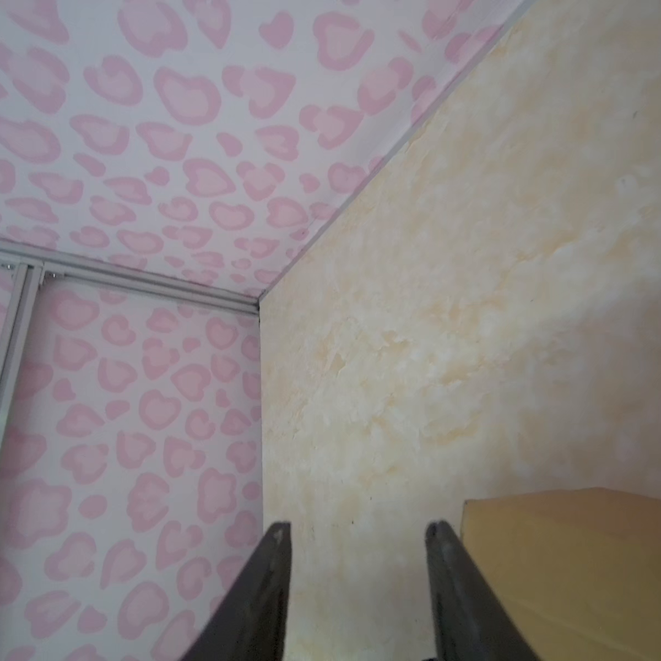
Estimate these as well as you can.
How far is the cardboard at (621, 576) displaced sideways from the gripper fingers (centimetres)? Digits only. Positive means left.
-8.5
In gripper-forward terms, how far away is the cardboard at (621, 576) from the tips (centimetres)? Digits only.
0.9
